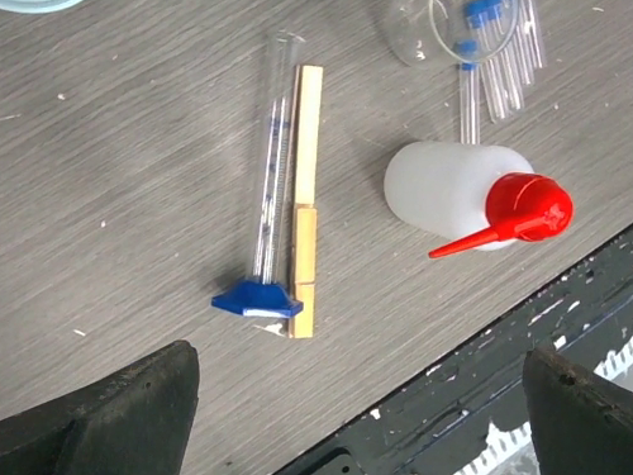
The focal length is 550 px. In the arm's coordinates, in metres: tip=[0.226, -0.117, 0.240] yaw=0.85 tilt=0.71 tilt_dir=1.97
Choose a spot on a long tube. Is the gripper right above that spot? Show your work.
Long tube: at (284, 44)
Spot straight below the gripper: (239, 235)
Offset right in the image ~ 0.030 m
Offset up in the image ~ 0.116 m
Image right, in the arm's axes = (cos(yaw), sin(yaw)) = (cos(0.85), sin(0.85)) = (0.660, 0.751)
Image up, in the arm's axes = (-sin(yaw), cos(yaw)) = (-0.751, 0.660)
Move = offset right * image right + offset up * image up = 0.030 * (0.660, 0.751) + 0.116 * (-0.751, 0.660) = (-0.067, 0.099) m
Target = tip + move = (0.226, -0.117) + (-0.067, 0.099) = (0.159, -0.018) m
Length of the move = sqrt((-0.067)**2 + 0.099**2) = 0.120 m
Lined up (within 0.02 m)? 0.120 >= 0.02, so no
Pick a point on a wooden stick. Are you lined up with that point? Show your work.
Wooden stick: at (310, 93)
Spot straight below the gripper: (239, 235)
Offset right in the image ~ 0.045 m
Offset up in the image ~ 0.088 m
Image right, in the arm's axes = (cos(yaw), sin(yaw)) = (cos(0.85), sin(0.85)) = (0.660, 0.751)
Image up, in the arm's axes = (-sin(yaw), cos(yaw)) = (-0.751, 0.660)
Move = offset right * image right + offset up * image up = 0.045 * (0.660, 0.751) + 0.088 * (-0.751, 0.660) = (-0.036, 0.092) m
Target = tip + move = (0.226, -0.117) + (-0.036, 0.092) = (0.190, -0.025) m
Length of the move = sqrt((-0.036)**2 + 0.092**2) = 0.099 m
Lined up (within 0.02 m)? 0.099 >= 0.02, so no
